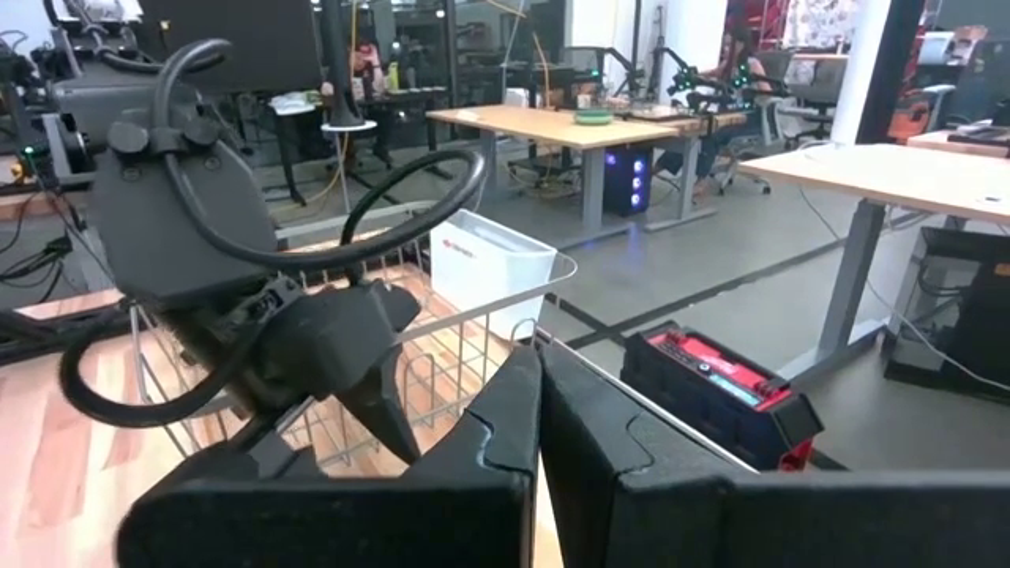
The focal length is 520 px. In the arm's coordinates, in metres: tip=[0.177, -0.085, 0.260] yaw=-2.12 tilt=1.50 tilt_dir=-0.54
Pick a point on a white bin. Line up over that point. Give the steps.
White bin: at (493, 262)
Where the gripper would land: below the image
Gap right in the image ≈ -0.024 m
Gap up in the image ≈ 0.398 m
Image right, in the arm's axes = (cos(yaw), sin(yaw)) = (cos(-2.12), sin(-2.12)) = (-0.522, -0.853)
Image up, in the arm's axes = (-sin(yaw), cos(yaw)) = (0.853, -0.522)
Move = gap right · image right + gap up · image up = -0.024 · (-0.522, -0.853) + 0.398 · (0.853, -0.522) = (0.352, -0.187) m
New position = tip + move = (0.177, -0.085) + (0.352, -0.187) = (0.529, -0.272) m
Distance to move = √(0.352² + (-0.187)²) = 0.399 m
Already lined up (within 0.02 m)? 0.399 ≥ 0.02, so no
